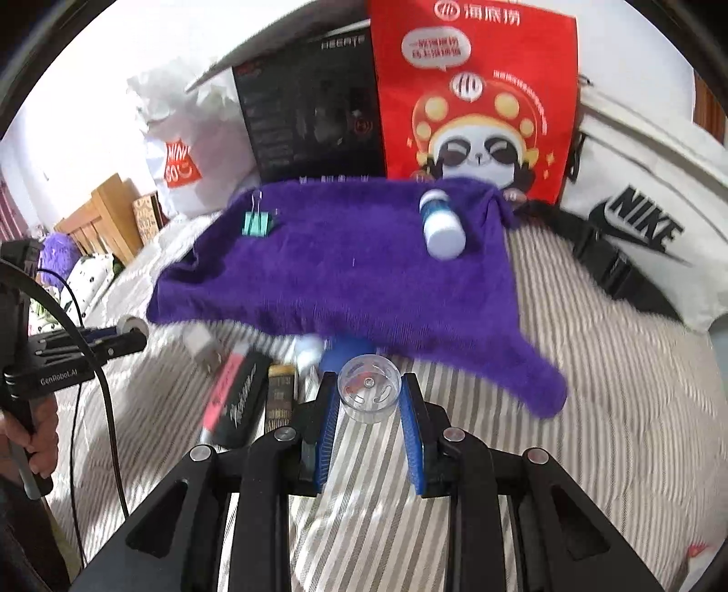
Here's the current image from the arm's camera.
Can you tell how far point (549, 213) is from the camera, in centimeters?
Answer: I'd estimate 26.8 cm.
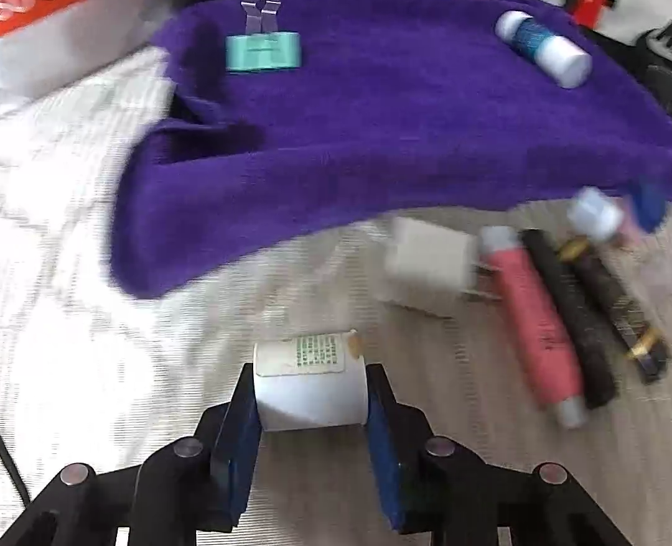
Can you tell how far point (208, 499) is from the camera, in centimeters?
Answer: I'd estimate 6.3 cm.
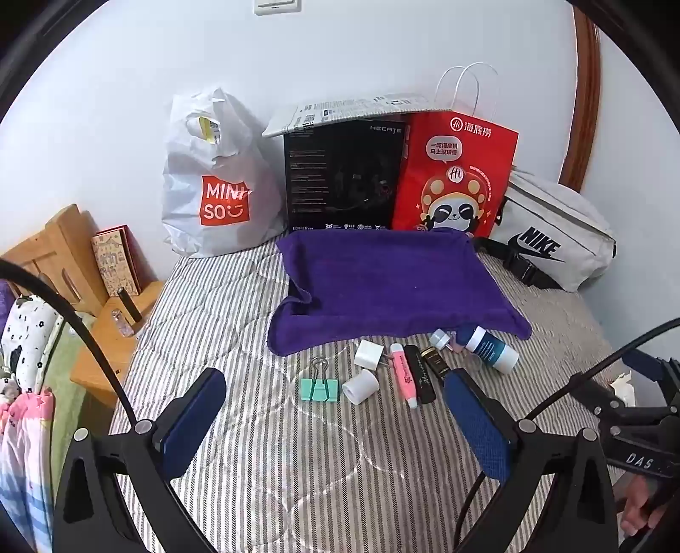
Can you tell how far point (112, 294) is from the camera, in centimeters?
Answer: I'd estimate 61.5 cm.
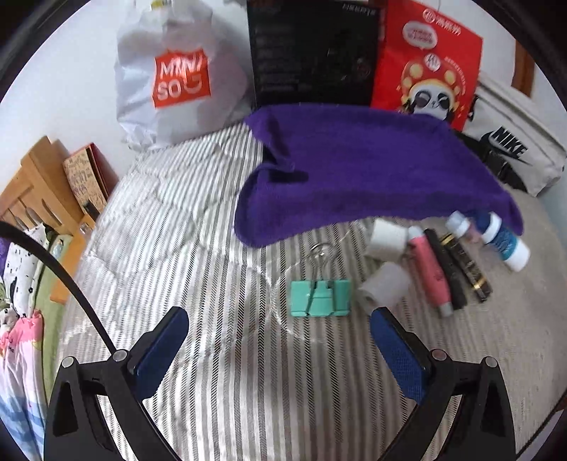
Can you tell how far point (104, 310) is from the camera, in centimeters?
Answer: I'd estimate 15.2 cm.
